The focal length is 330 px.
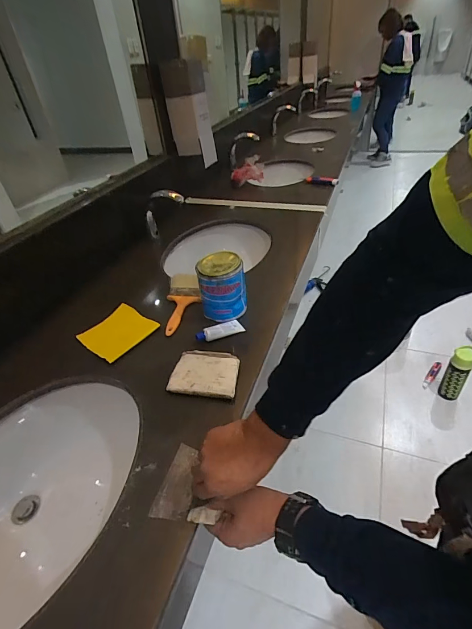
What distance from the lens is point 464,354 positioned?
139.1 centimetres

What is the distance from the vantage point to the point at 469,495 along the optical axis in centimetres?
26.3

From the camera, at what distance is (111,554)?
43.6 cm

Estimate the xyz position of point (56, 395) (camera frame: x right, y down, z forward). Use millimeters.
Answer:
(-385, 174, 715)

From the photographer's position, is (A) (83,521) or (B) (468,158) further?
(A) (83,521)

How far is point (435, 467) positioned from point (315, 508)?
3.807 ft

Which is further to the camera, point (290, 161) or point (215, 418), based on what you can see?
point (290, 161)

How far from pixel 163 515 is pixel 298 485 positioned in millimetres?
956

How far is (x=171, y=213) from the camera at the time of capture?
1318 mm

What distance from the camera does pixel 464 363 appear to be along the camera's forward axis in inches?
54.77

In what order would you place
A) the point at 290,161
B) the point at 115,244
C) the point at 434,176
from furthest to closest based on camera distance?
the point at 290,161 > the point at 115,244 > the point at 434,176

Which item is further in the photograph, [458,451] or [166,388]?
[458,451]

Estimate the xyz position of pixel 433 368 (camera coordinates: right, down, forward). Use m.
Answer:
(0.973, 0.264, 1.641)

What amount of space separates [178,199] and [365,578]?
99.7cm

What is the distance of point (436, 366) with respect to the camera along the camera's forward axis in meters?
1.635

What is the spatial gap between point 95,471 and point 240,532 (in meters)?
0.414

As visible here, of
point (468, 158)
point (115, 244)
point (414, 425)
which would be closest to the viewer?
point (468, 158)

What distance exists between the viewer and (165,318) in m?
1.175

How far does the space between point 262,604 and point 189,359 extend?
87.7 centimetres

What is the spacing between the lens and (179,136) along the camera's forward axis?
1.288 m

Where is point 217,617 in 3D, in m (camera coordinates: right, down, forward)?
(-0.055, 0.899, 0.990)

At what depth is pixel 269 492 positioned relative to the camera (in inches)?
17.24

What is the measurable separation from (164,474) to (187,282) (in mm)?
507
